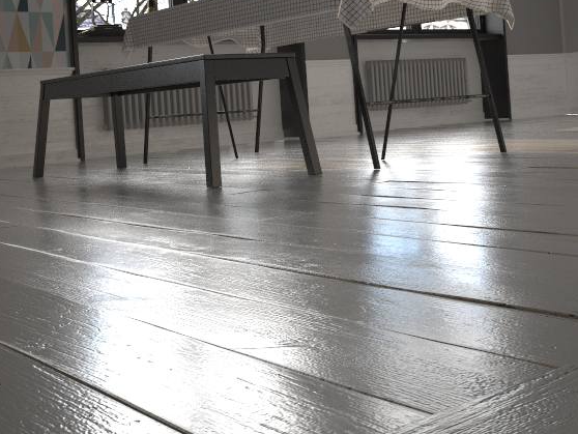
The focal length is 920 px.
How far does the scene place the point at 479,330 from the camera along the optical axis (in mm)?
1016

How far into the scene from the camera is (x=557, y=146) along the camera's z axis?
3.97 m

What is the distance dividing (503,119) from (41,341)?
757 cm

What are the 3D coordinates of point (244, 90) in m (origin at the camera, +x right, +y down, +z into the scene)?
(-0.33, -0.94, 6.83)

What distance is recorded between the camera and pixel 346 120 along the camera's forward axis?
7.17 m

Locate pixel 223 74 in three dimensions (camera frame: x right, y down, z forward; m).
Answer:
(-0.23, -0.50, 3.19)

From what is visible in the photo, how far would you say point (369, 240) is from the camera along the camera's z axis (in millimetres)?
1712

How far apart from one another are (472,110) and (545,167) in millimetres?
5533

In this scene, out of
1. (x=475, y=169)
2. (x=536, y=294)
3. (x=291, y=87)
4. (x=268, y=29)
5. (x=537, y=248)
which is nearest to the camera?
(x=536, y=294)

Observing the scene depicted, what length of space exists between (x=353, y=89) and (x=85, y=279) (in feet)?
19.0

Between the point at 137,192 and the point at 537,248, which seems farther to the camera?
the point at 137,192

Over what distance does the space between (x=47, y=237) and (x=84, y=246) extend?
22 centimetres

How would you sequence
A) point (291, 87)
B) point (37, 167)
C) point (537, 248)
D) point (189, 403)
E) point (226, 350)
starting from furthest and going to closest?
point (37, 167)
point (291, 87)
point (537, 248)
point (226, 350)
point (189, 403)

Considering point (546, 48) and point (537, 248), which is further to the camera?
point (546, 48)

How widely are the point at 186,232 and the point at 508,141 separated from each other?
118 inches

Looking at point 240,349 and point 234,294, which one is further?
point 234,294

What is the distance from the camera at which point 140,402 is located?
866 mm

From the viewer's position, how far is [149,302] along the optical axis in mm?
1320

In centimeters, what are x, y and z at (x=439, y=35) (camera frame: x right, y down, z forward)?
(129, -155, 771)

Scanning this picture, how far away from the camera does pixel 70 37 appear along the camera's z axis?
19.1 ft

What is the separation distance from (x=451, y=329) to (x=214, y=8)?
10.9 ft

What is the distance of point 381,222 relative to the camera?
1958 millimetres

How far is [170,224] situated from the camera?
7.24 feet
